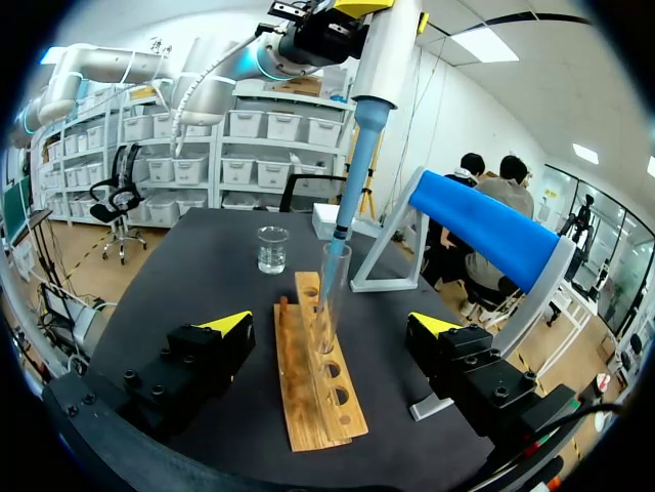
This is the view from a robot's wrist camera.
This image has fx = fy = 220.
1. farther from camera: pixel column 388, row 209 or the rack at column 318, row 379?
Pixel column 388, row 209.
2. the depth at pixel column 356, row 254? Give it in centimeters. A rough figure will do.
~58cm.
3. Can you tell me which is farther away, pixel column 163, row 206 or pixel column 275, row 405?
Pixel column 163, row 206.
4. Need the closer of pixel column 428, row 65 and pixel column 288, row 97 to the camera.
Pixel column 288, row 97.
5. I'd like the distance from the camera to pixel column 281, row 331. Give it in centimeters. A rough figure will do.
~29cm.
